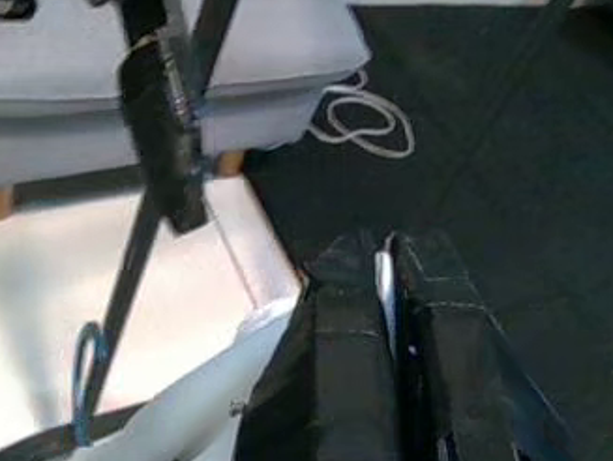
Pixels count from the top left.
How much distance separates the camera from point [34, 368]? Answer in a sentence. That's 94.7 cm.
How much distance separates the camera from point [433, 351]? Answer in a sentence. That's 7.7 cm.
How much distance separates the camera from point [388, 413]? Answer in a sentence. That's 7.0 cm.
